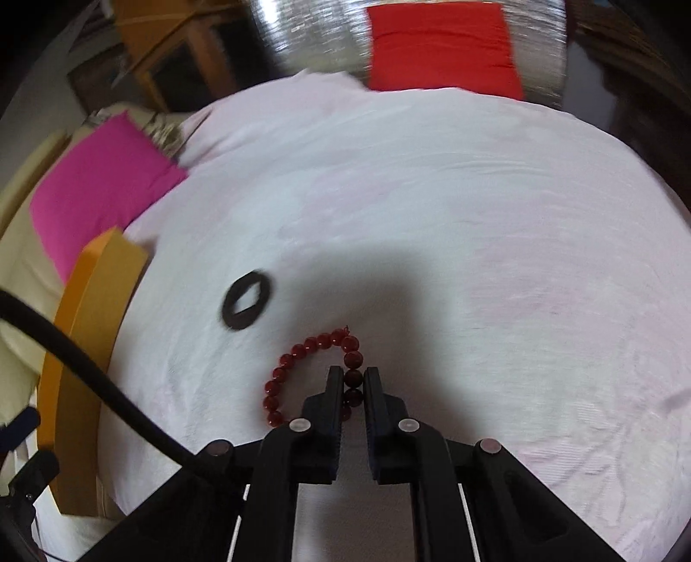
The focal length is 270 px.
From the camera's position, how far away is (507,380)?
0.120m

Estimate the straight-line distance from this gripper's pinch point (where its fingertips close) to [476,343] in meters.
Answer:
0.071

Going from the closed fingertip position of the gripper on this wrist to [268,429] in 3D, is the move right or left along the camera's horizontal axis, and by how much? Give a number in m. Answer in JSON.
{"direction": "left", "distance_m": 0.048}

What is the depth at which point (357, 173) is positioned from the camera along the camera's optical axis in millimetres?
240

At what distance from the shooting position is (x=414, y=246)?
0.177 meters

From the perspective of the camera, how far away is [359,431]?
12.7 cm

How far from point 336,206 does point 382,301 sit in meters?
0.106

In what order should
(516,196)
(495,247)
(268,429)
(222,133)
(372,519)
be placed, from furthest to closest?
(222,133)
(516,196)
(495,247)
(268,429)
(372,519)

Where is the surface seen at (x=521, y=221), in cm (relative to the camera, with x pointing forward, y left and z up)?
(16.8, -13.3, 6.5)

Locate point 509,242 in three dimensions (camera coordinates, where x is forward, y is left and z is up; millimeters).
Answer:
(161, -113, 44)

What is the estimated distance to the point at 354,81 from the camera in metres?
0.450

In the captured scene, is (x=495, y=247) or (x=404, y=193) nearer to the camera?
(x=495, y=247)

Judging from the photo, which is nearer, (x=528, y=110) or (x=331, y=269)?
(x=331, y=269)

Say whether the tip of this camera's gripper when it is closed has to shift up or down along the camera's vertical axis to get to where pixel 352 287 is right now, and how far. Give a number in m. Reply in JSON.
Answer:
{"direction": "up", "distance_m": 0.048}

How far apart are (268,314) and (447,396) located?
0.125 metres

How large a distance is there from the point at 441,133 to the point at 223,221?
279 mm

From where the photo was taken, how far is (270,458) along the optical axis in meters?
0.063

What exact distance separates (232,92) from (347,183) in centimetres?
81.0

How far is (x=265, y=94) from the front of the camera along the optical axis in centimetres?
42.6

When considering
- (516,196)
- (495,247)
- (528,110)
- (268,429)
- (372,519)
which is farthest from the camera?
(528,110)

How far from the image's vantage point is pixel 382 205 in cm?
20.5

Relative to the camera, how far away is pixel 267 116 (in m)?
0.417

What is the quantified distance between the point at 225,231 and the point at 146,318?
125 millimetres

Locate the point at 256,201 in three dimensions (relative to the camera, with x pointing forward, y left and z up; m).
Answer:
(0.262, 0.102, 0.113)

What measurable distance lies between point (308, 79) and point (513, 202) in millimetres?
514

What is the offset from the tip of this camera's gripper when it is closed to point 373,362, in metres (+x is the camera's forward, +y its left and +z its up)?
(0.015, -0.012, 0.005)

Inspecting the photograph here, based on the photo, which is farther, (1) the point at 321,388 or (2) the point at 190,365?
(2) the point at 190,365
